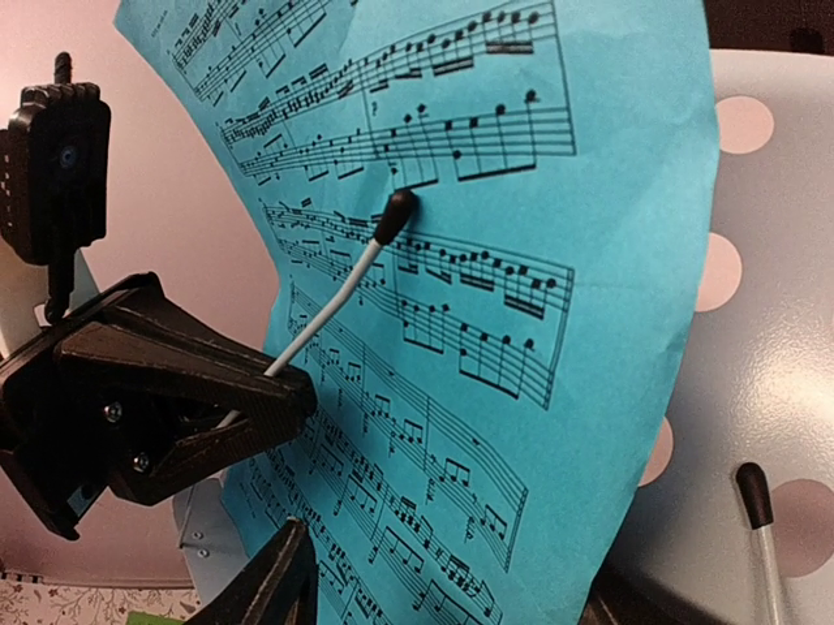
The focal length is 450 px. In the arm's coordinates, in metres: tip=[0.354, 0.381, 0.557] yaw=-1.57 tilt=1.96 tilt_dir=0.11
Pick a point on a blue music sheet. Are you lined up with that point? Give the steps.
Blue music sheet: pixel (493, 374)
Where the gripper would land, going straight down: (424, 537)
Error right in the picture ~ 0.003 m
Error up in the picture ~ -0.012 m, after correcting for the viewing angle (in raw pixels, the point is above the landing spot)
Picture right, in the arm's axes = (cos(yaw), sin(yaw)) = (cos(-1.57), sin(-1.57)) = (0.001, -1.000)
Picture up, in the arm's axes = (-sin(yaw), cos(yaw)) = (1.000, 0.001)
Move = error right * picture right + error up * picture up = 0.003 * (0.001, -1.000) + (-0.012) * (1.000, 0.001) = (-0.012, -0.003) m
Target = tip + move = (0.354, 0.381) + (-0.012, -0.003) = (0.342, 0.378) m
Length of the move = sqrt((-0.012)**2 + (-0.003)**2) = 0.012 m
Lined up (within 0.02 m)? 0.012 < 0.02, so yes
